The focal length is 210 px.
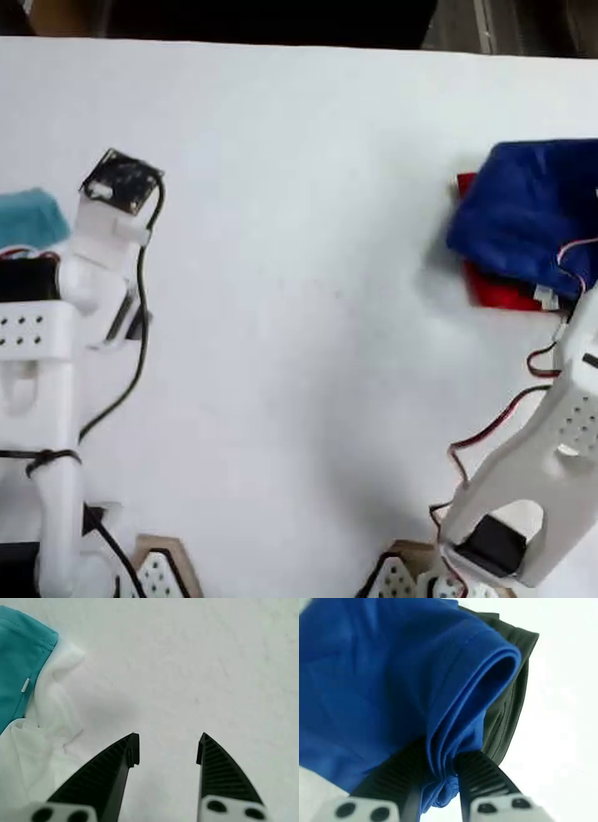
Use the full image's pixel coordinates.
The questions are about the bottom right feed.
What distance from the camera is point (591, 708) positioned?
0.270 metres

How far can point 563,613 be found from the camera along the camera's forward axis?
0.809 ft

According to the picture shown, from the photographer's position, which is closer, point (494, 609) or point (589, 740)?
point (494, 609)

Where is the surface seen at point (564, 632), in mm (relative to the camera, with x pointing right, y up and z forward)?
(139, 88, 249)

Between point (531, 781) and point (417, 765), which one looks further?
point (531, 781)

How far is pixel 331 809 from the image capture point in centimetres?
7.2

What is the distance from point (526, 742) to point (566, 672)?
9.8cm

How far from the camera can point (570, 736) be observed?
0.265 meters

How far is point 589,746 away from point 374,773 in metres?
0.282

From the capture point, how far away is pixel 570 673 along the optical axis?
25.7cm

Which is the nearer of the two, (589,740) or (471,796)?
(471,796)

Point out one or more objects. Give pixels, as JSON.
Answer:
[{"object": "dark shirt", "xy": [509, 691]}]

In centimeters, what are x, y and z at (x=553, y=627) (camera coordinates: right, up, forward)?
(12.3, 9.2, 24.4)

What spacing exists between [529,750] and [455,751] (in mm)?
170

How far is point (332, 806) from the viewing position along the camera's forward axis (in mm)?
73

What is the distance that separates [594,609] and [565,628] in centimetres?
5.3

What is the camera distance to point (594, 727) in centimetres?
27.4

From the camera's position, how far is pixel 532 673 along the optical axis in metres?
0.242
